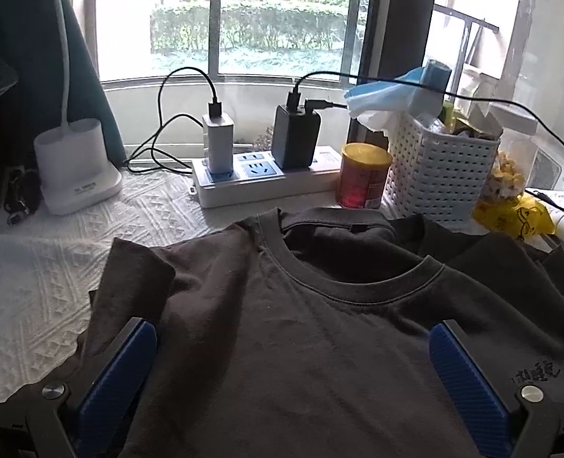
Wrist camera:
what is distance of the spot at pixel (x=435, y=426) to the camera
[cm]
About 16.5 centimeters

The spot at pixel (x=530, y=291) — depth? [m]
About 0.231 meters

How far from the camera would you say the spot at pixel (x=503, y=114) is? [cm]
About 27.5 centimeters

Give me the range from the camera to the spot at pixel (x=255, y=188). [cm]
About 34.9 centimeters

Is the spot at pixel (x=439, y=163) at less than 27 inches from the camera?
Yes

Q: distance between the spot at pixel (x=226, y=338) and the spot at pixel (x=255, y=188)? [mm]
About 181 millimeters

